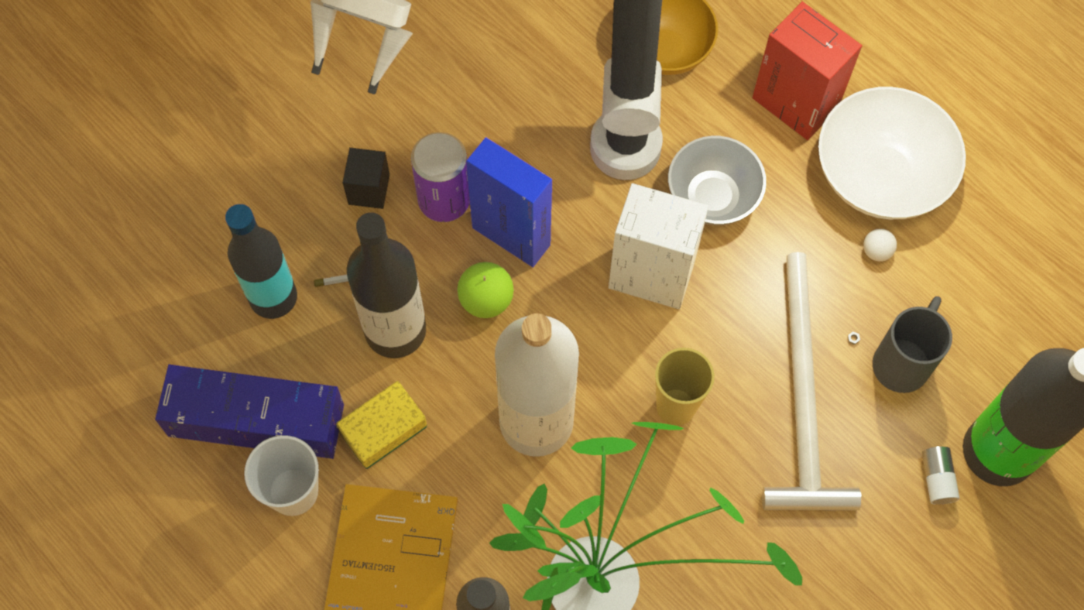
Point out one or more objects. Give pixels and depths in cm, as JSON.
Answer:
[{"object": "bowl", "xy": [891, 152], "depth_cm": 193.9}, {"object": "ball", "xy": [879, 245], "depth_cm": 185.4}]

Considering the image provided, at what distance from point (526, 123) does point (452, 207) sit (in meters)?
0.17

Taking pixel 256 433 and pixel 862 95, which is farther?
pixel 862 95

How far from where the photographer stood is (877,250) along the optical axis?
6.092ft

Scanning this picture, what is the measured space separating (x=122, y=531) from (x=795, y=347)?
0.82 m

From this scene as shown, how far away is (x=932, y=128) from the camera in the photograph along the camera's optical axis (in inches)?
75.62

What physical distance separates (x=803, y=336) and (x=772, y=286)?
0.09 m

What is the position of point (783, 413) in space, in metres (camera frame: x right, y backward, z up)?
(0.289, -1.814, -0.130)

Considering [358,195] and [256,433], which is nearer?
[256,433]

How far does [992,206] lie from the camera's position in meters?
1.92

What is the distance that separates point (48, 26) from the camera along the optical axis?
200.7 centimetres

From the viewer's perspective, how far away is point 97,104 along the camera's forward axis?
196.5cm

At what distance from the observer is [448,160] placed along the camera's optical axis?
70.88 inches

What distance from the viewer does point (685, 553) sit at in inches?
68.93

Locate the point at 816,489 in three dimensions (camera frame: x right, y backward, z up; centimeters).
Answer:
(31.7, -175.4, -21.3)

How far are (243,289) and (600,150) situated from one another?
47.3 cm

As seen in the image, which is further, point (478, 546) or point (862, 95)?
point (862, 95)

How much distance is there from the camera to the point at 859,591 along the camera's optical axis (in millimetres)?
1735
